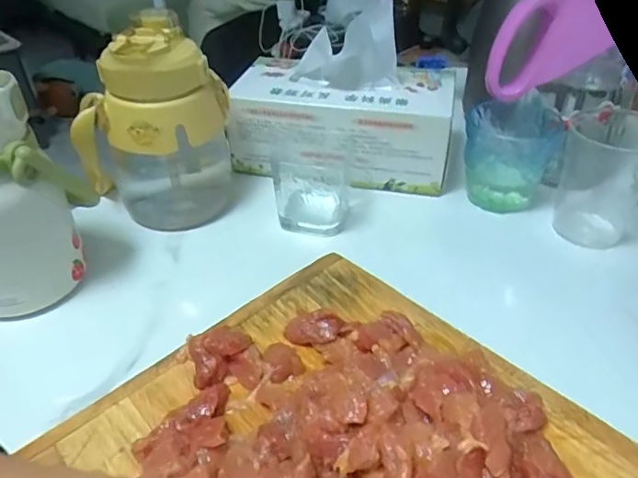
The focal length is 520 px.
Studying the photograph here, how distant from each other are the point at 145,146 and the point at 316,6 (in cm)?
178.4

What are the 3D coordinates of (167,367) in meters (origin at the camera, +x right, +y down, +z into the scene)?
(-0.100, 0.085, 0.345)

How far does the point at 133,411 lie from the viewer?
32.1 centimetres

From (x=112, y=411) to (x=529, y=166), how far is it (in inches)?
15.81

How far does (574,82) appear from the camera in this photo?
0.505 m

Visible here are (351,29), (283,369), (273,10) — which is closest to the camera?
(283,369)

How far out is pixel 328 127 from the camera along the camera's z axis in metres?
0.523

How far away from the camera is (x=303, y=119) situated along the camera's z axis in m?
0.526

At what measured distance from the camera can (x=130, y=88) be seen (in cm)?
42.6

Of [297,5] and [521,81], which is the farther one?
[297,5]

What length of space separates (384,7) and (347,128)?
11.8cm

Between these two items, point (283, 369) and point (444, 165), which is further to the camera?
point (444, 165)

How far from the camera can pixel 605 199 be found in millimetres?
518

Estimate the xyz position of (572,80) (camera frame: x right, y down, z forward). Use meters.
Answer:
(0.245, -0.153, 0.504)

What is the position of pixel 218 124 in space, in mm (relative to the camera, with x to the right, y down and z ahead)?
(-94, -107, 487)

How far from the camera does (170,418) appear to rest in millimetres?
302

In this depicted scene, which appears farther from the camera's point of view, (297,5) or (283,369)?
(297,5)

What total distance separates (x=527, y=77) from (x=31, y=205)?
46.2 centimetres

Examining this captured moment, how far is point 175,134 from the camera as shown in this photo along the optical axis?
0.451 meters

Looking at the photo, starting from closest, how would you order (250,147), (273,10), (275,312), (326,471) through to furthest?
(326,471) → (275,312) → (250,147) → (273,10)

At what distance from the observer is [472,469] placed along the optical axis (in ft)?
0.854

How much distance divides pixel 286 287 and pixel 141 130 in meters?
0.185

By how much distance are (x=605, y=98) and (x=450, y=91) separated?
0.144m
